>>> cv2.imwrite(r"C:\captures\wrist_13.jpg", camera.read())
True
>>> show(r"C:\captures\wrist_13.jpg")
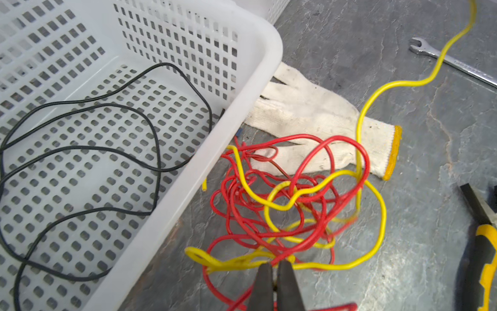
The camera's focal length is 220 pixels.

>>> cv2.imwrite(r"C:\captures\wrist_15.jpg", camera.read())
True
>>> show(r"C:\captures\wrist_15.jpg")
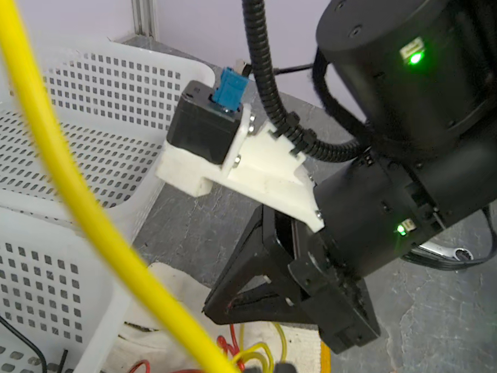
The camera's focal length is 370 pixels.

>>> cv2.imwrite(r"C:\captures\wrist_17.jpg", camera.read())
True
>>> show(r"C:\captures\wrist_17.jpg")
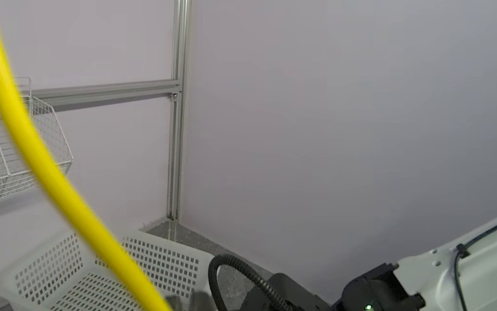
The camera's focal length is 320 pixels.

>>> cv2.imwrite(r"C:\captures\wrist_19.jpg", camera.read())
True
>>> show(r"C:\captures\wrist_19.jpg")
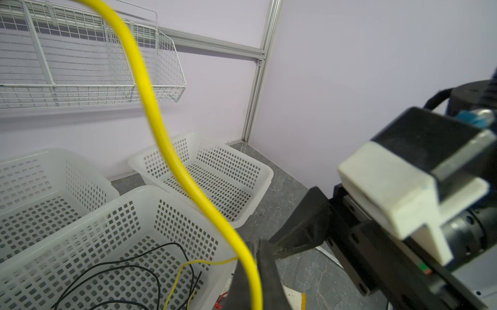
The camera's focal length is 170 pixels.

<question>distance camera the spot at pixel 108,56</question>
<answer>40.6 centimeters</answer>
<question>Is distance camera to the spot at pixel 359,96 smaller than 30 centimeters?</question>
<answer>nope</answer>
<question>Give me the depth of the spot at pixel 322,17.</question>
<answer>59.5 centimeters</answer>
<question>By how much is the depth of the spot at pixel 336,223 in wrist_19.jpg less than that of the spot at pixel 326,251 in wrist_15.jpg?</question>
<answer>3.4 centimeters</answer>
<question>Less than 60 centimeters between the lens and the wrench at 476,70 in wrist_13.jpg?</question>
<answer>yep</answer>
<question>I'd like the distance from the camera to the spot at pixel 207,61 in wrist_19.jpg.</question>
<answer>60.5 centimeters</answer>
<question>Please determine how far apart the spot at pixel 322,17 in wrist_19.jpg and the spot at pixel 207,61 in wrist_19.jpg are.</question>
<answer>41.5 centimeters</answer>
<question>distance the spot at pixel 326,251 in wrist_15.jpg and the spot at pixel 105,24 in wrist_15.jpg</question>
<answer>70.3 centimeters</answer>
